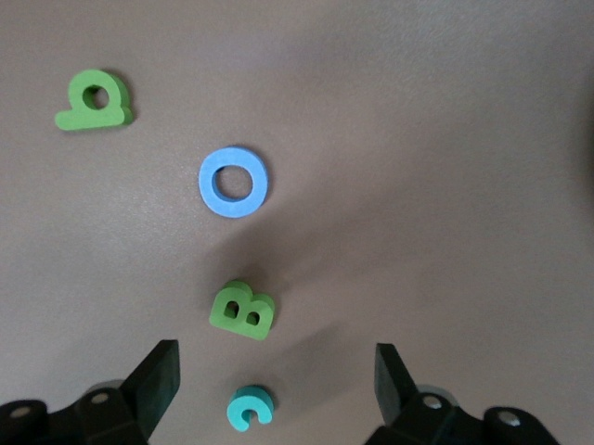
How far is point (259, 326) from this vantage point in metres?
0.186

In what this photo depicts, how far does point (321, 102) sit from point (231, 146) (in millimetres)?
46

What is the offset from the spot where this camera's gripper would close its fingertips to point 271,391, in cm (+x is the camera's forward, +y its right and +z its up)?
(4.1, -0.6, -3.3)

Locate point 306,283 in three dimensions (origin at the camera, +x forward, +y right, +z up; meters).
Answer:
(0.187, 0.004, -0.029)

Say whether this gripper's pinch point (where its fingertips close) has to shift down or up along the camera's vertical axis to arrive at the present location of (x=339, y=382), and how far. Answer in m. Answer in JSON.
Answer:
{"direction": "down", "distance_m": 0.026}

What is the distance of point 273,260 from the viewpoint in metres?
0.184

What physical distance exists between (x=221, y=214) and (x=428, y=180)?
10.0cm

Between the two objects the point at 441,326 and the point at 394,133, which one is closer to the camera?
the point at 394,133

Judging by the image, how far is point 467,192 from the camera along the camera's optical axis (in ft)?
0.565

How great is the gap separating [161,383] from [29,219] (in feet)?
0.384

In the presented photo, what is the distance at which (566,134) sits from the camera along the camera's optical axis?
16.4 centimetres

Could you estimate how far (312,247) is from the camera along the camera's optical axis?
18.2cm

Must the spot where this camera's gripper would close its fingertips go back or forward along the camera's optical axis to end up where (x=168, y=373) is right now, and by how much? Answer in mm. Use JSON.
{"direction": "back", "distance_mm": 24}

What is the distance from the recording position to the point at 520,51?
0.155m

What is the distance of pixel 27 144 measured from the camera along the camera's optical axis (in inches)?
6.76

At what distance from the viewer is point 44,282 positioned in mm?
191

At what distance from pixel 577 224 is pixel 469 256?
0.176 feet

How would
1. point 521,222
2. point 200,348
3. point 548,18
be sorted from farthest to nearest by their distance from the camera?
point 200,348 → point 521,222 → point 548,18

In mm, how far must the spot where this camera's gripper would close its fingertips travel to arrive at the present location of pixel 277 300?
35

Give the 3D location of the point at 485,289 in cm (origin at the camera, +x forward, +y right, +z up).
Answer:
(18.5, 9.6, -3.3)

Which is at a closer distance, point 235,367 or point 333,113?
point 333,113

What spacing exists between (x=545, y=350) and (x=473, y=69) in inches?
6.01

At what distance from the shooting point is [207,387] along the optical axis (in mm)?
206

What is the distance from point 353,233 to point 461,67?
89 millimetres

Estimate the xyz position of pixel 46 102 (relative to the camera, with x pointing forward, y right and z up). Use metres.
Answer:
(0.166, -0.118, 0.058)

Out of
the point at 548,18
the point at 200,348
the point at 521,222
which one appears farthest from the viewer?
the point at 200,348
